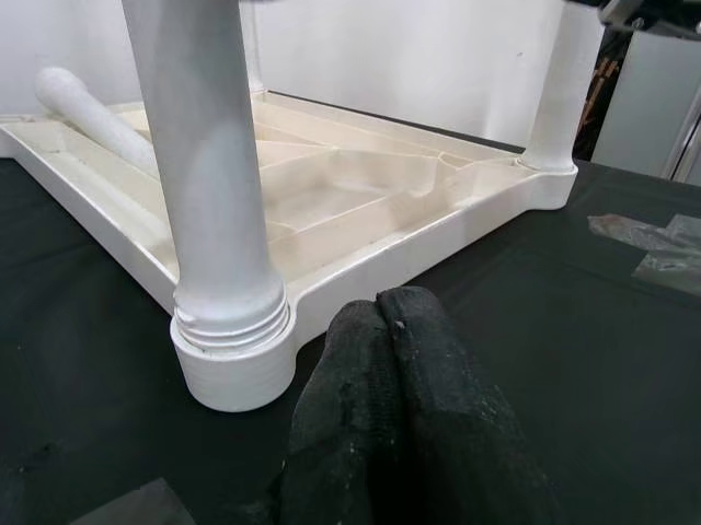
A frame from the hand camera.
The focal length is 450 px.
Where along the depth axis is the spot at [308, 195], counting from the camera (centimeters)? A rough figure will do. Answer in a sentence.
From the viewpoint of this photo, the spot at [308, 195] is 30 centimeters away.
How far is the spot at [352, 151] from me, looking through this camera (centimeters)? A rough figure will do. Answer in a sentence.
Looking through the camera, the spot at [352, 151] is about 31 centimeters away.
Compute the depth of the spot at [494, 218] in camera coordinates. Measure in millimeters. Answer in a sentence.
The z-distance from the camera to the spot at [494, 218] is 263 millimeters.
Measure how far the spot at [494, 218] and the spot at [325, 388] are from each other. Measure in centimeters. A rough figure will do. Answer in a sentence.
The direct distance between the spot at [494, 218] and the spot at [325, 388] works out to 22 centimeters.
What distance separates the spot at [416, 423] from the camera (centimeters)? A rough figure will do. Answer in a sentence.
From the lens, the spot at [416, 423] is about 6 centimeters away.
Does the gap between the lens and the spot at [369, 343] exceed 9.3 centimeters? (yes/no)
no
